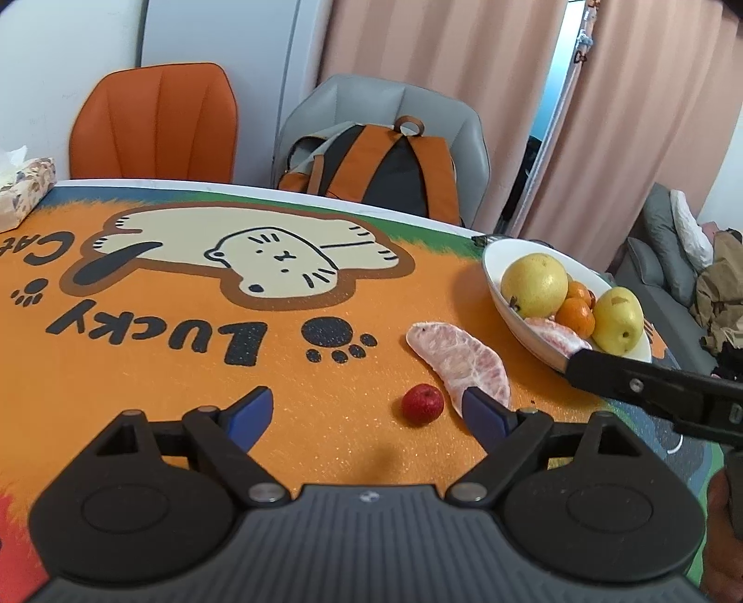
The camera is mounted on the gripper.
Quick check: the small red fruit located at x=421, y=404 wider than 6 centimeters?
no
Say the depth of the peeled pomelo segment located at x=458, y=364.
about 23.2 centimeters
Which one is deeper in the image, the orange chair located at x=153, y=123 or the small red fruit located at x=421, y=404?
the orange chair
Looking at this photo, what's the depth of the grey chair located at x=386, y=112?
about 71.3 centimeters
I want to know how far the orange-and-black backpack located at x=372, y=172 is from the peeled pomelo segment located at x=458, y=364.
about 49.6 centimeters
